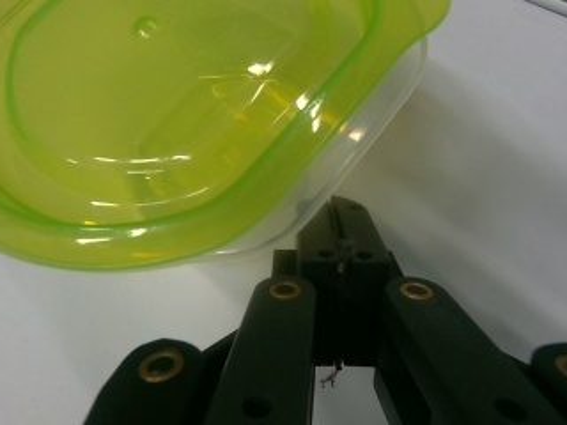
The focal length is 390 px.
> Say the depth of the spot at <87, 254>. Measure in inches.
4.6
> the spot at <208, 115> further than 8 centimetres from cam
yes
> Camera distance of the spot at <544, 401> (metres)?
0.047
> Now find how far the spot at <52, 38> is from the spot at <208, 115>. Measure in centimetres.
10.3
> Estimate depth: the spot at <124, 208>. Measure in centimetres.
12.1
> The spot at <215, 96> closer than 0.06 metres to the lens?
no
